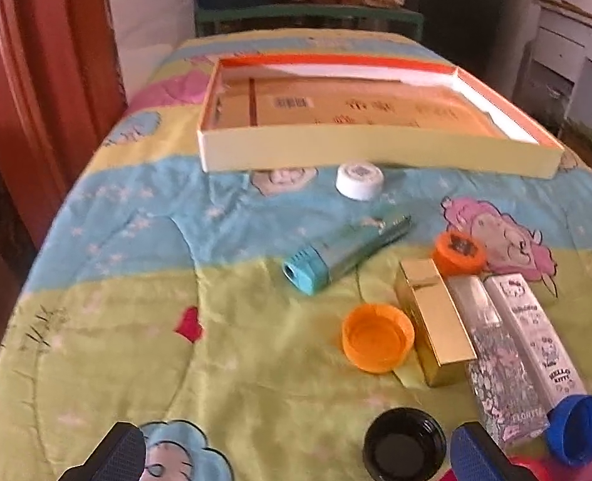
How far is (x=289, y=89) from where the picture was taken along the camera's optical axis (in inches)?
15.94

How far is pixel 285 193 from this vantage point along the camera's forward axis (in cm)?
25.0

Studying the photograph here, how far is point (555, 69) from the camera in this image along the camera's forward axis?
50.42 inches

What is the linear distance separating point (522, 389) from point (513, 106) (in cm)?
32.8

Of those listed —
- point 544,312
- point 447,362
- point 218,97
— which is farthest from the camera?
point 218,97

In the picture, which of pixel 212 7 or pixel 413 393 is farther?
pixel 212 7

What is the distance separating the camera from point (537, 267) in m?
0.205

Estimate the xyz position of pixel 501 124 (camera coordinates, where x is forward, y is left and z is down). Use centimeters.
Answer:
(36.7, -21.9, -13.6)

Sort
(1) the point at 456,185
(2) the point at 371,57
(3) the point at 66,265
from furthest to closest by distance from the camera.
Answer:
(2) the point at 371,57 > (1) the point at 456,185 > (3) the point at 66,265

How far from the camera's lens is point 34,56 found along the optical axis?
11.14 inches

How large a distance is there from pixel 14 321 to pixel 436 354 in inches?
8.48

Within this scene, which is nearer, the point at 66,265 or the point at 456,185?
the point at 66,265

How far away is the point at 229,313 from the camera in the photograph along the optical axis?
17.4 centimetres

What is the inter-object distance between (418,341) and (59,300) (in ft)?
0.603

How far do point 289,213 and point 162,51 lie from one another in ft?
1.867

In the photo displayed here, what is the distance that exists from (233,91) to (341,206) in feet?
0.763

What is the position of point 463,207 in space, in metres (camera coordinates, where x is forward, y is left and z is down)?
(0.245, -0.112, -0.026)

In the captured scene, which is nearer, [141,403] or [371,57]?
[141,403]

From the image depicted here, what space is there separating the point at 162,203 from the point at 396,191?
15.5 centimetres

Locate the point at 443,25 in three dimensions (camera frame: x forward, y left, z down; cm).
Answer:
(205.7, -90.1, -141.0)

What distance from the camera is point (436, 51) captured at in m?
2.172

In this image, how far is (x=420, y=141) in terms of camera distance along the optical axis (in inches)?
10.52

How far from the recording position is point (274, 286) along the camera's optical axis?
0.187 metres
